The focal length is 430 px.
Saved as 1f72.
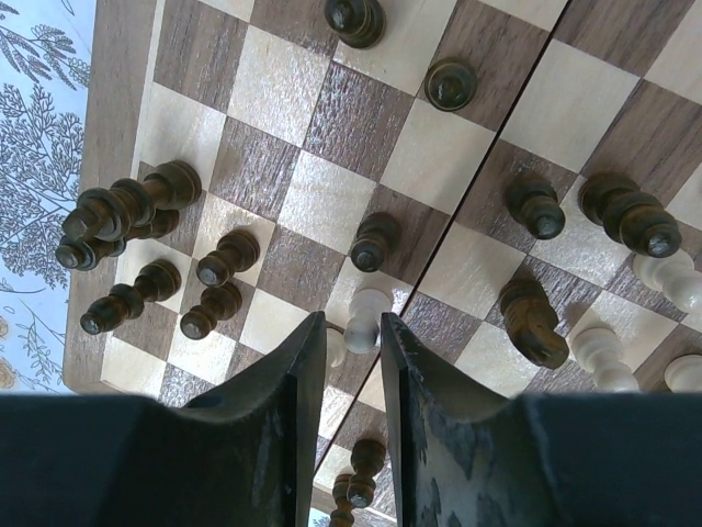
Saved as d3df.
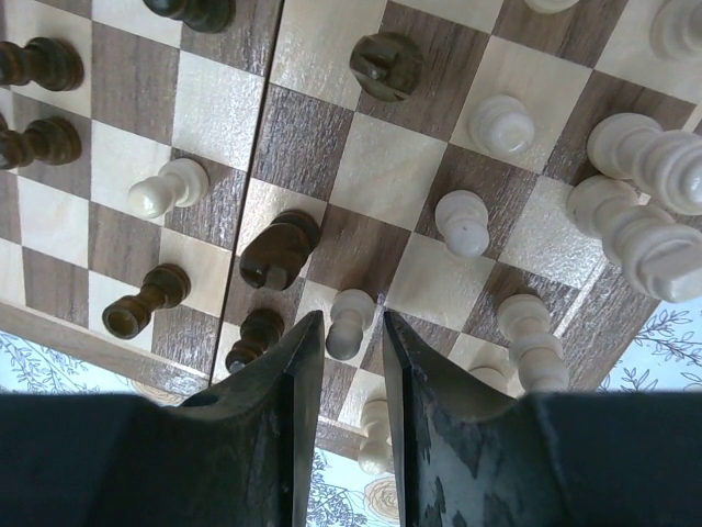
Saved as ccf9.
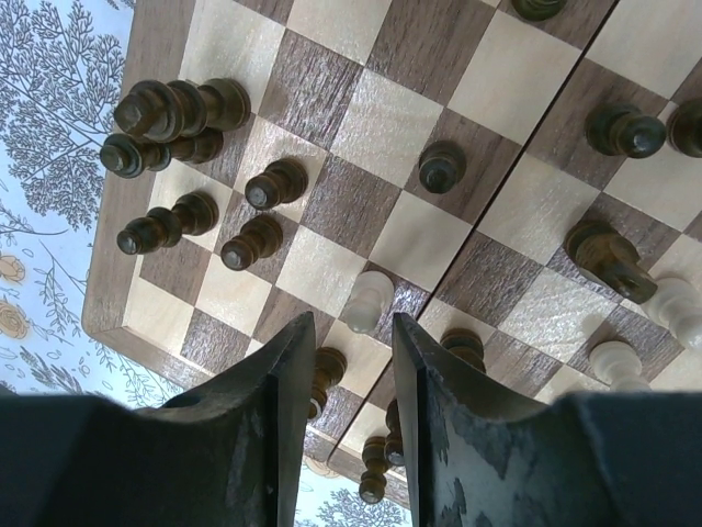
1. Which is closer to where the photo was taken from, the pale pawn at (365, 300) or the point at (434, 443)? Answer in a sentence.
In the comparison between the pale pawn at (365, 300) and the point at (434, 443), the closer to the camera is the point at (434, 443).
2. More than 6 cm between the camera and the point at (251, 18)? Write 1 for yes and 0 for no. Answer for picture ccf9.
1
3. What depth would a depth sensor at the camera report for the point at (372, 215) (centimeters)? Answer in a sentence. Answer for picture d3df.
The distance from the camera to the point at (372, 215) is 14.4 cm.
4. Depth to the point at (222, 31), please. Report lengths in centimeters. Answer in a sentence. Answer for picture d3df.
Judging by eye, the point at (222, 31) is 12.6 cm from the camera.
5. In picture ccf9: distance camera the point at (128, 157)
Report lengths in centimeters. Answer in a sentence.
The point at (128, 157) lies at roughly 12.3 cm from the camera.
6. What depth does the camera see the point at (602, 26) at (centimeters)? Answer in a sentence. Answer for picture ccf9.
The distance between the lens and the point at (602, 26) is 12.2 cm.
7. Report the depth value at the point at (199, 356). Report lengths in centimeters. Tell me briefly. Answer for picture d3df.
The point at (199, 356) is at a depth of 18.3 cm.
